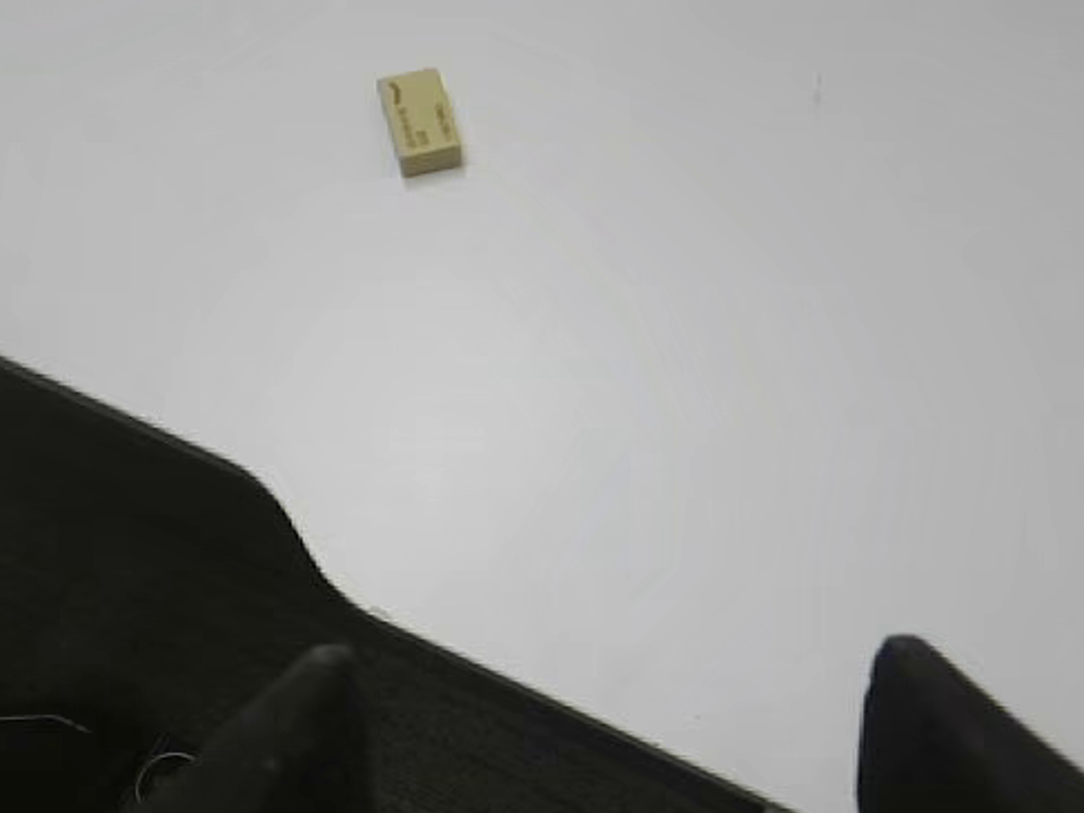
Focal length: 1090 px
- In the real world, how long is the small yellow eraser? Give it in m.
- 0.035 meters or so.
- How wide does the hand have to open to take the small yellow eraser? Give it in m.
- The small yellow eraser: about 0.022 meters.
